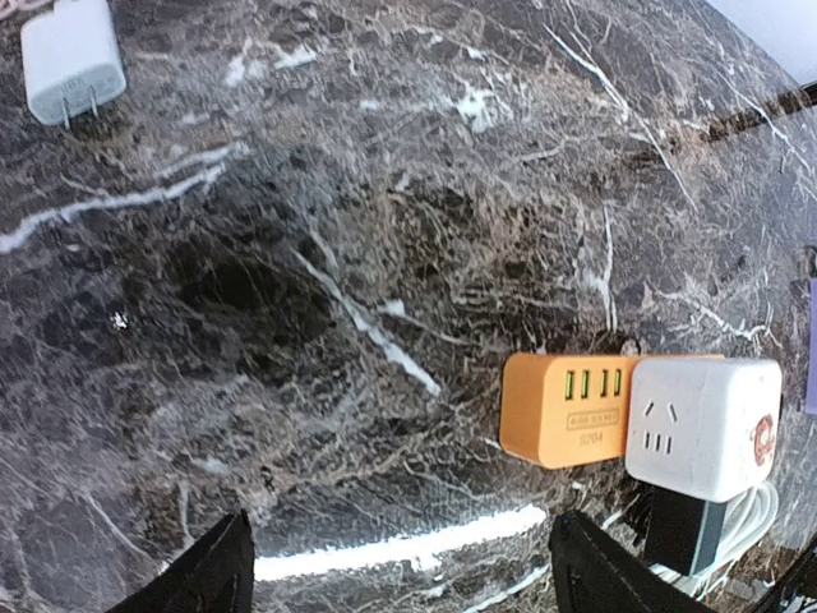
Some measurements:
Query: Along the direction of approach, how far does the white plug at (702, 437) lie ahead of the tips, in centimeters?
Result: Approximately 4 cm
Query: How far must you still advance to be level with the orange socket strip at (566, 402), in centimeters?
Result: Approximately 8 cm
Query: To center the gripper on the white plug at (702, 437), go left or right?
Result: Right
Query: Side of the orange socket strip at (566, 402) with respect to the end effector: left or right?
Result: Right
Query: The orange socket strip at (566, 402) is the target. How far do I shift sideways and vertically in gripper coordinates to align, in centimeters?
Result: 7 cm to the right; 2 cm down
